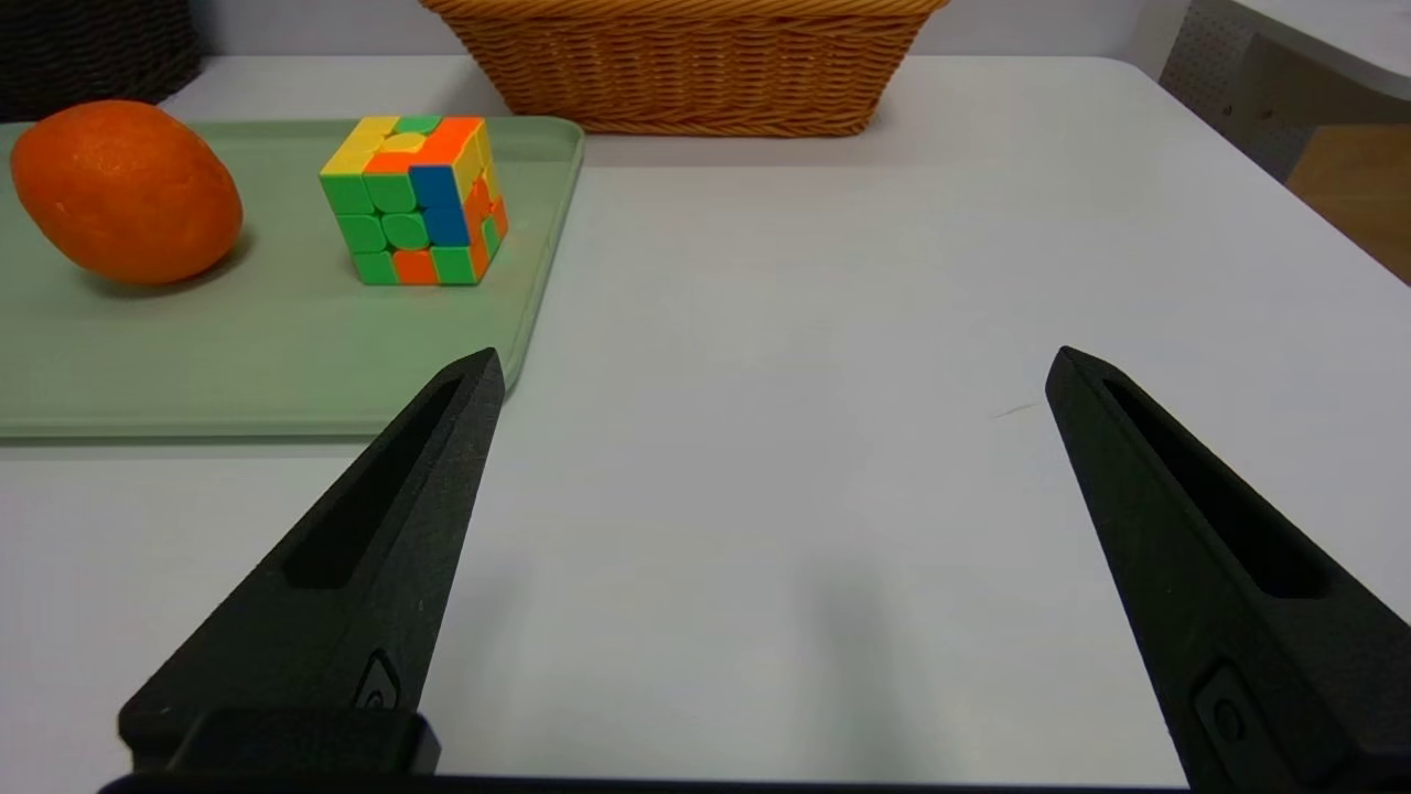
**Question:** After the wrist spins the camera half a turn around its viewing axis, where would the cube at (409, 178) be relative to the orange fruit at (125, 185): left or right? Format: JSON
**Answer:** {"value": "left"}

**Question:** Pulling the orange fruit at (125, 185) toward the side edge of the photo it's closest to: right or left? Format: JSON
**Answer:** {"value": "left"}

